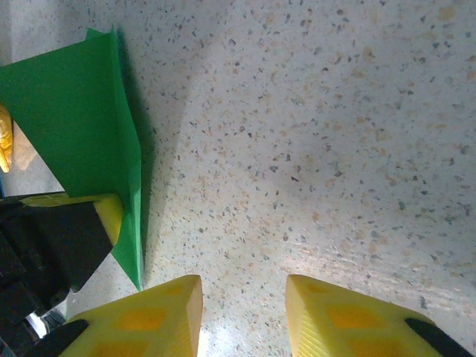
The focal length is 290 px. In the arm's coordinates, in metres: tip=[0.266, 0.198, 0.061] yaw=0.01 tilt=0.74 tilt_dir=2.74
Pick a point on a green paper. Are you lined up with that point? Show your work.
Green paper: at (63, 94)
Spot straight below the gripper: (317, 239)
Error right in the image ≈ -0.159 m
Error up in the image ≈ 0.074 m
Image right, in the arm's axes = (cos(yaw), sin(yaw)) = (cos(0.01), sin(0.01)) = (1.000, 0.010)
Image up, in the arm's axes = (-sin(yaw), cos(yaw)) = (-0.010, 1.000)
Move = error right × image right + error up × image up = -0.159 × (1.000, 0.010) + 0.074 × (-0.010, 1.000) = (-0.160, 0.072) m
Goal = tip + move = (0.266, 0.198) + (-0.160, 0.072) = (0.106, 0.270) m
Distance to move = √((-0.160)² + 0.072²) = 0.175 m
Lined up (within 0.02 m)? 0.175 ≥ 0.02, so no
